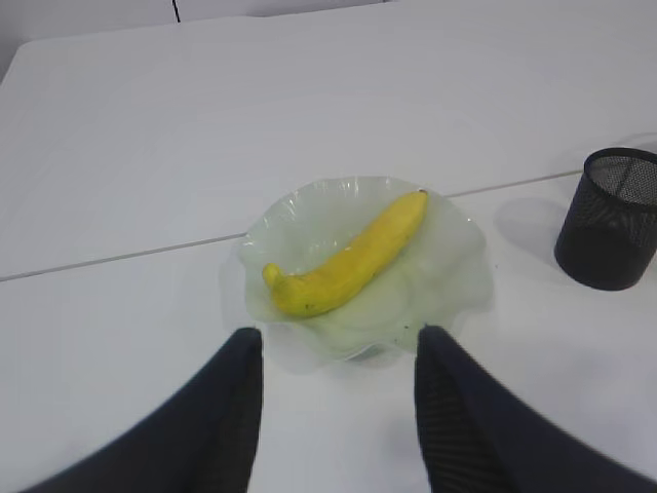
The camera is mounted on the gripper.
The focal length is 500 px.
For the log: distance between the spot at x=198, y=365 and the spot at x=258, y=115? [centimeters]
Roughly 40.0 cm.

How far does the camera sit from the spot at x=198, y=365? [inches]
Roughly 16.9 in.

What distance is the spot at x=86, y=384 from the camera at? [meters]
Roughly 0.422 m.

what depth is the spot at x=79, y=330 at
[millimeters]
Roughly 461 mm.

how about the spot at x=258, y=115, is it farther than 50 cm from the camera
Yes.

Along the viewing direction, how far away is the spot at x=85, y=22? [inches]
Roughly 36.2 in.

